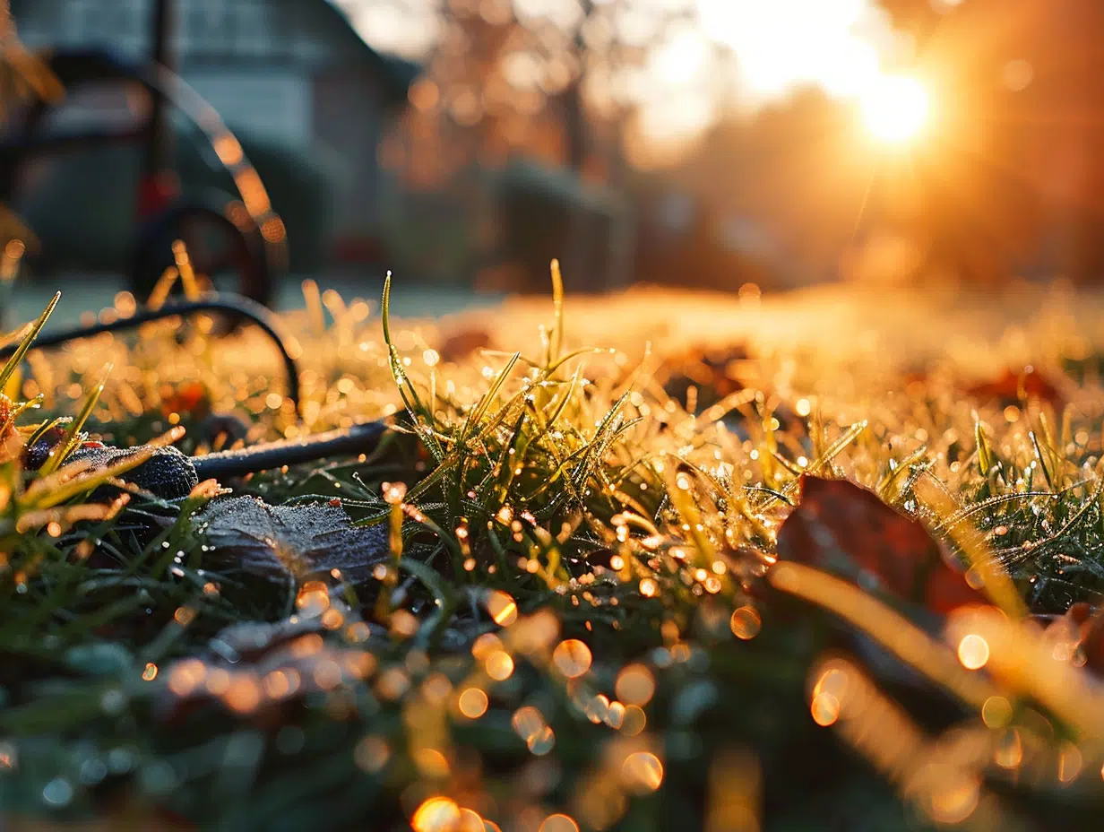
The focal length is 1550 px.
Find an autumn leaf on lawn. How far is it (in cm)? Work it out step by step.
Position in the image: (872, 546)
Opposite edges: (797, 508), (985, 602)
Apparent size = √((985 − 797)² + (602 − 508)²) = 210 px
Actual size ≈ 7.0 cm
Distance from the camera = focal length × actual size / apparent size = 1550 × 7.0 / 210 = 51.7 cm
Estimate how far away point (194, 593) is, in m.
0.561
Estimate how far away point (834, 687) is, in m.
0.468
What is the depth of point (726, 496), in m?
0.605
